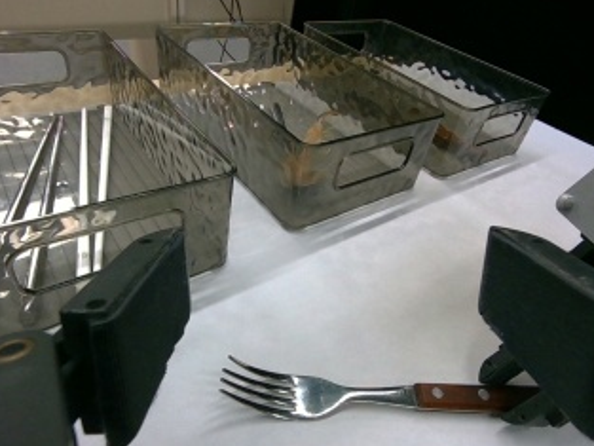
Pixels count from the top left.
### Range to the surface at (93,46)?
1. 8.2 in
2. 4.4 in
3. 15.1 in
3

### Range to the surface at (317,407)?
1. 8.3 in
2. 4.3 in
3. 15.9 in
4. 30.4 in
1

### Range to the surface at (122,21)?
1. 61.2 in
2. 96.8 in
1

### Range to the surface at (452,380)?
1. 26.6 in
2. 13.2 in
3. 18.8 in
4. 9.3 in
4

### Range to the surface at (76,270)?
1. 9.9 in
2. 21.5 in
1

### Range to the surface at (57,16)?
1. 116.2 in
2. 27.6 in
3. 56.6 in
3

